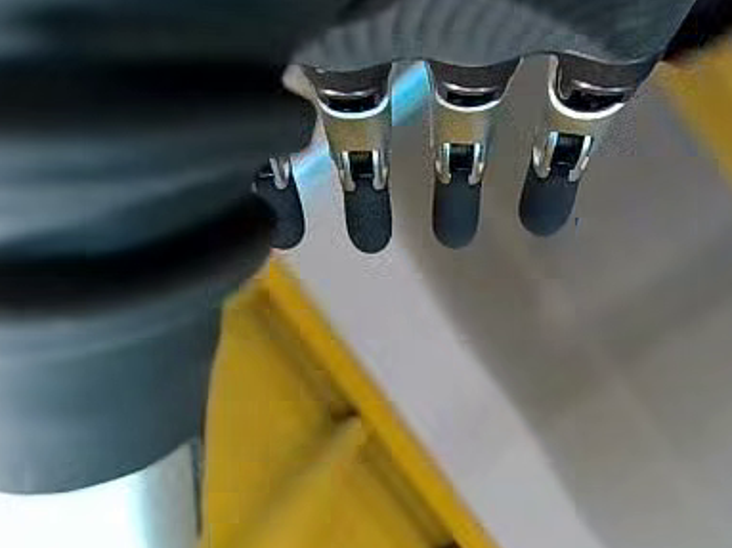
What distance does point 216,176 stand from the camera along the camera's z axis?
6.5 cm

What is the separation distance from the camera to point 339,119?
159mm

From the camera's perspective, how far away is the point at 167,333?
0.224ft

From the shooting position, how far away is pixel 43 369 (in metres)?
0.063

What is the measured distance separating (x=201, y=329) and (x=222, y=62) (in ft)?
0.096

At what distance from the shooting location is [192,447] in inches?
3.21

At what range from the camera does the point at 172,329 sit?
0.225 feet

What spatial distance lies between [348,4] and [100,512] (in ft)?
0.217

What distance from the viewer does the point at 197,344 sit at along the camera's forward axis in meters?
0.073

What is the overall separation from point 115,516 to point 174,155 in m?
0.048

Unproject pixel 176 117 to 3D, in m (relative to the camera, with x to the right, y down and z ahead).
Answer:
(-0.017, -0.014, 0.058)

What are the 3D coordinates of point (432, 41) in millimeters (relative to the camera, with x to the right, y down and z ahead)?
(9, -31, 86)

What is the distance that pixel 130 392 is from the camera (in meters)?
0.069

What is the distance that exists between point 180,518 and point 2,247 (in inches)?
1.79

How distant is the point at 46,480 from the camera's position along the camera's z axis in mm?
70

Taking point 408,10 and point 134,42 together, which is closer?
point 134,42

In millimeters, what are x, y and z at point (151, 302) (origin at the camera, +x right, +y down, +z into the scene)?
(-22, 3, 65)

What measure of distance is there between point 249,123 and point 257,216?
0.042 feet

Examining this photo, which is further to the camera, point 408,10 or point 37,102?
point 408,10
